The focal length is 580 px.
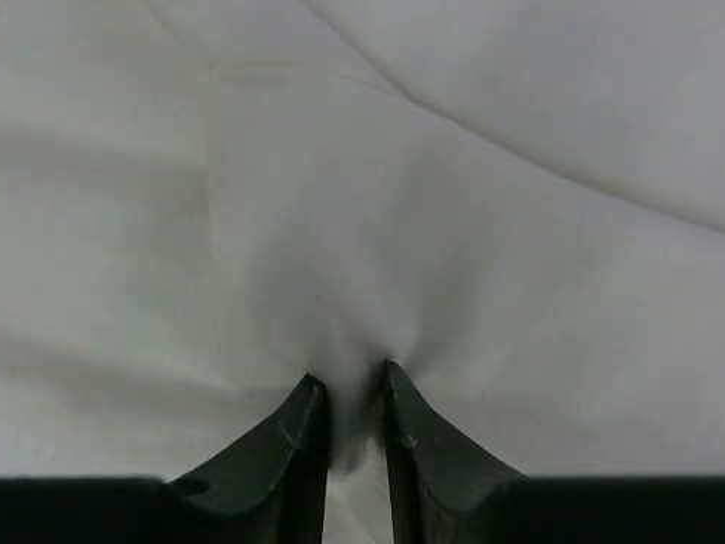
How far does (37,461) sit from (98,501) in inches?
5.30

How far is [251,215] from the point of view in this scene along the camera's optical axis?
136 millimetres

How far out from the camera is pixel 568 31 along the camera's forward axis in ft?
0.46

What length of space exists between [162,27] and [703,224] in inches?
5.73

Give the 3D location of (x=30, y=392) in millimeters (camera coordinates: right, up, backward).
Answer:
(-82, -29, -140)

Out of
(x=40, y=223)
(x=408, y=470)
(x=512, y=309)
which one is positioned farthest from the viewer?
(x=512, y=309)

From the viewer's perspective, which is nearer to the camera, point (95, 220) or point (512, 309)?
point (95, 220)

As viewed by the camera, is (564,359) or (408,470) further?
(564,359)

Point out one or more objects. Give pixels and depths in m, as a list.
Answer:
- shirt [482, 117]: 0.142 m

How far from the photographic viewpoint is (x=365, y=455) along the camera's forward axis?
5.92 inches

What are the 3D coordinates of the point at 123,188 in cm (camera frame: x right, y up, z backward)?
(-5.4, 1.9, -13.2)

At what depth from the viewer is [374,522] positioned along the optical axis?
0.515 feet

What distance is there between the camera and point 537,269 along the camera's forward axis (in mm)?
152

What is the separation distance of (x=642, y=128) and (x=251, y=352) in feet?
0.38

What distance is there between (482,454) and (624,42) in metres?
0.11

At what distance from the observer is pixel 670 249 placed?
0.16m

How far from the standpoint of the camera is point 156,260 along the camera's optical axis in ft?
0.45

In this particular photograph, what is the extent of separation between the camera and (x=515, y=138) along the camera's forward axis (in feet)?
0.47
